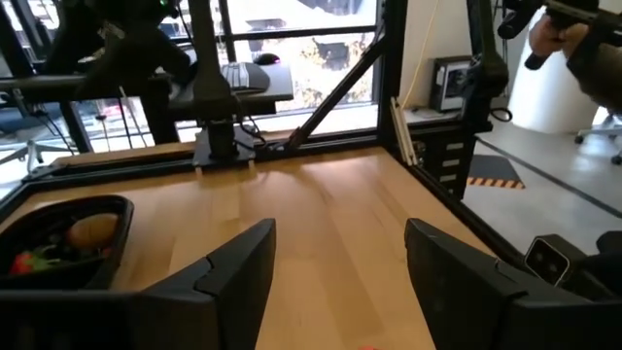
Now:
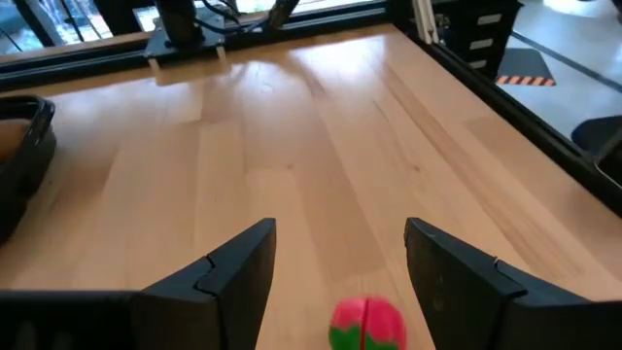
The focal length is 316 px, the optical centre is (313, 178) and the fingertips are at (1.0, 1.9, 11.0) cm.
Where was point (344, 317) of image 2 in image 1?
out of view
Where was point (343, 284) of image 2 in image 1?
[356, 343]
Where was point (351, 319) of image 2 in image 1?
out of view
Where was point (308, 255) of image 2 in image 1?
[328, 322]
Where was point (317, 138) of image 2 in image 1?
[329, 236]
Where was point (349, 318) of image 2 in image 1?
out of view
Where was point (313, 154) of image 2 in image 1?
[327, 248]
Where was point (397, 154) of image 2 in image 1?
[390, 250]
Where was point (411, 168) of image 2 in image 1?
[400, 261]
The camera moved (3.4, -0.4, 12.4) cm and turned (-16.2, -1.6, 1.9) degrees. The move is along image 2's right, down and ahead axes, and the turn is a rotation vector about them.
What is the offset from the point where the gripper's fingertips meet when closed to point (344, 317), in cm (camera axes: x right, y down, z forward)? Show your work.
Same point in image 1: out of view, so can't triangulate
Estimated depth ≈ 17.0 cm
Right of the camera = (x - centre x) * depth / focal length = (344 - 313) * 17.0 / 316 = 1.7 cm
Down from the camera = (y - centre y) * depth / focal length = (317 - 178) * 17.0 / 316 = 7.5 cm
From the fingertips = (right, down, depth) - fingertips = (1.7, 7.5, 17.0) - (1.0, 1.9, 11.0) = (0.7, 5.6, 6.0) cm
Between the fingers? no
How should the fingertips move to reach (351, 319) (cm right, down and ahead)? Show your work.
Same point in image 1: out of view, so can't triangulate
Estimated depth ≈ 16.8 cm
Right of the camera = (x - centre x) * depth / focal length = (351 - 313) * 16.8 / 316 = 2.0 cm
Down from the camera = (y - centre y) * depth / focal length = (319 - 178) * 16.8 / 316 = 7.5 cm
From the fingertips = (right, down, depth) - fingertips = (2.0, 7.5, 16.8) - (1.0, 1.9, 11.0) = (1.0, 5.6, 5.8) cm
Between the fingers? no
